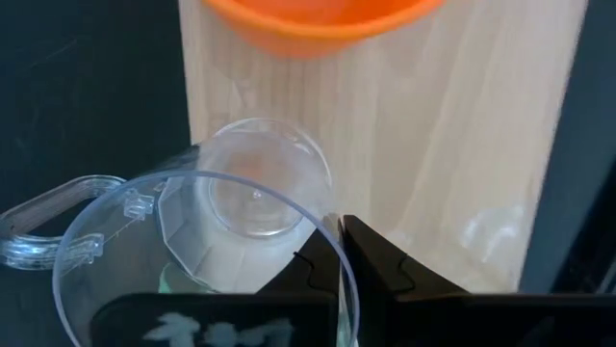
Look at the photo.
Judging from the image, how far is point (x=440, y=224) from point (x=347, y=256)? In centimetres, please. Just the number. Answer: 13.3
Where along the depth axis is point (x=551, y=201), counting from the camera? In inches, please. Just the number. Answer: 8.3
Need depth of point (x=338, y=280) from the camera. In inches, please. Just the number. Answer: 2.5
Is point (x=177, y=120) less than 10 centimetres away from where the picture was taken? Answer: no
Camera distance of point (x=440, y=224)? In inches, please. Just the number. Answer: 7.9
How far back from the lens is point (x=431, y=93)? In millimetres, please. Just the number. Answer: 180
